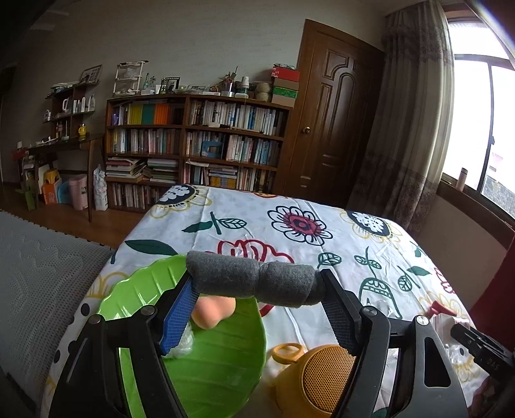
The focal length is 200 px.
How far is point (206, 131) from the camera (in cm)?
144.5
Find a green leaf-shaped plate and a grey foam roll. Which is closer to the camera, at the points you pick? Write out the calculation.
Green leaf-shaped plate: pixel (215, 379), depth ≈ 14.3 cm
Grey foam roll: pixel (279, 283), depth ≈ 9.9 cm
Depths: 9.9 < 14.3
Closer: grey foam roll
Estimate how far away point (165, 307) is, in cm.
7.2
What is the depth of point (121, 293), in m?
0.169
